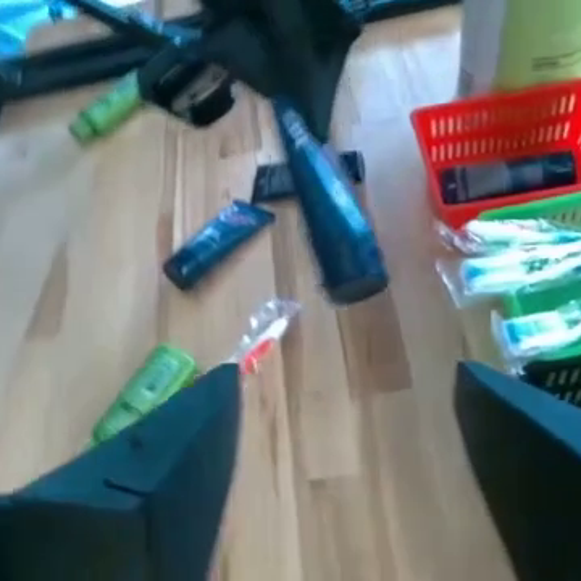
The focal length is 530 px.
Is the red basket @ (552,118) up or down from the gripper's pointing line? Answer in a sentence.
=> It's up in the gripper's frame.
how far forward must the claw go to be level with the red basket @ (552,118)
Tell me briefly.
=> 35.7 cm or so.
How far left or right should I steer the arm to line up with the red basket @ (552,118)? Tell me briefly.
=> Should be 19.0 cm to the right.
